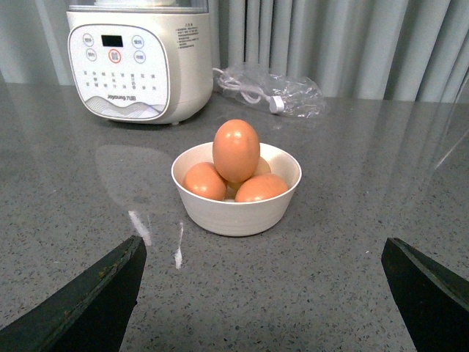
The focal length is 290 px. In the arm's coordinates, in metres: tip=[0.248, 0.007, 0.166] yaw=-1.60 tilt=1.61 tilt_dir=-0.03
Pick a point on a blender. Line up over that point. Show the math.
Blender: at (140, 66)
Going straight down, the gripper lands: below the image
Offset right in the image ≈ -0.140 m
Offset up in the image ≈ 0.349 m
Image right, in the arm's axes = (cos(yaw), sin(yaw)) = (cos(-1.60), sin(-1.60)) = (-0.029, -1.000)
Image up, in the arm's axes = (-sin(yaw), cos(yaw)) = (1.000, -0.029)
Move = offset right * image right + offset up * image up = -0.140 * (-0.029, -1.000) + 0.349 * (1.000, -0.029) = (0.353, 0.130) m
Target = tip + move = (0.248, 0.007) + (0.353, 0.130) = (0.601, 0.137) m
Distance to move = sqrt(0.353^2 + 0.130^2) = 0.376 m
Lined up before moving (within 0.02 m)? 0.376 >= 0.02, so no
